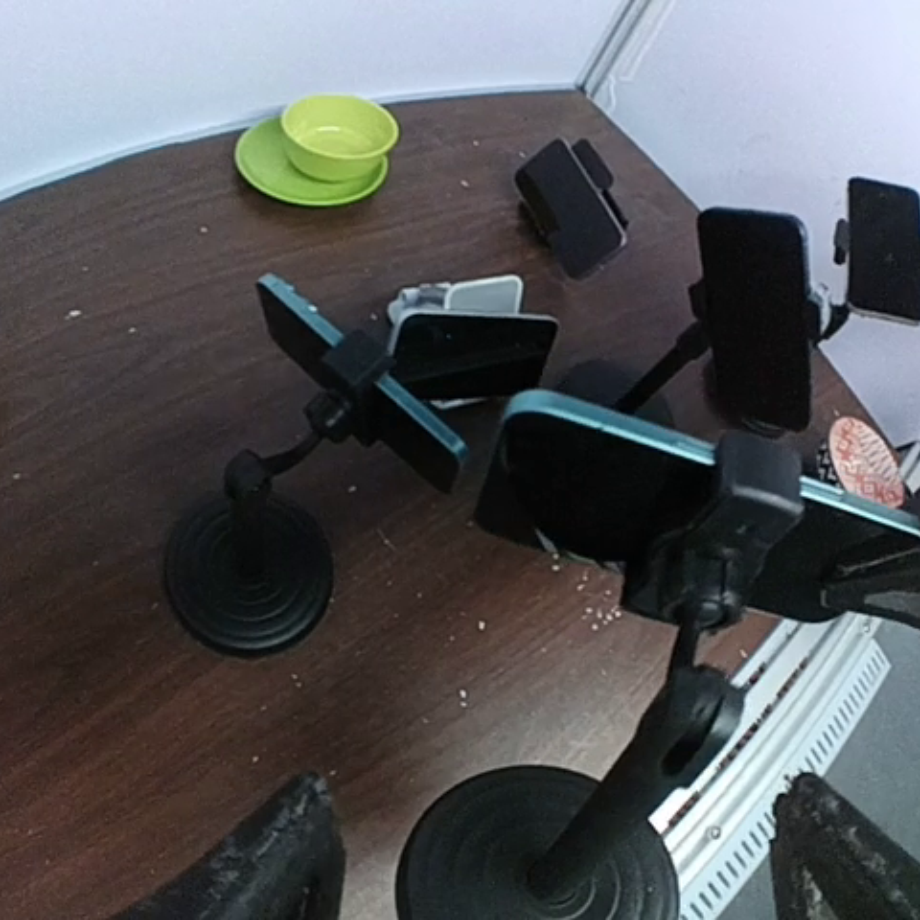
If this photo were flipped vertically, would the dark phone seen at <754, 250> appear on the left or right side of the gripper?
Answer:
right
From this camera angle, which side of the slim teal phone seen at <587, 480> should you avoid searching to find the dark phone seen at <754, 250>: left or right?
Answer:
left
